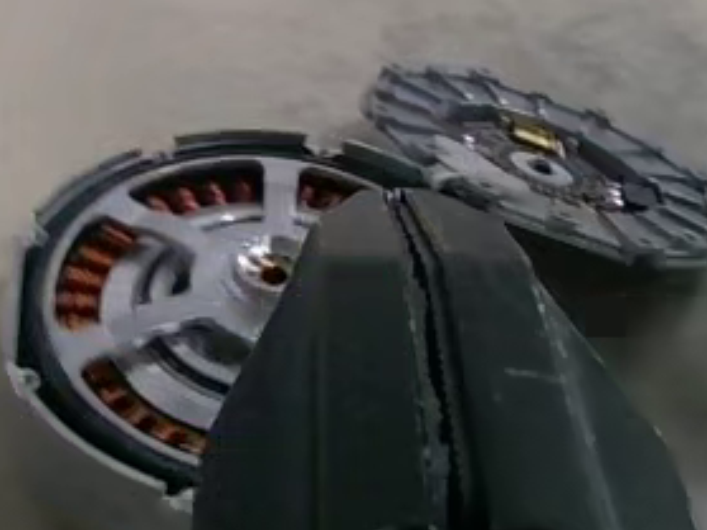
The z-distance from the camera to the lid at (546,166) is 217 millimetres.
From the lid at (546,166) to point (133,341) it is 103 millimetres.
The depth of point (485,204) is 192 millimetres.
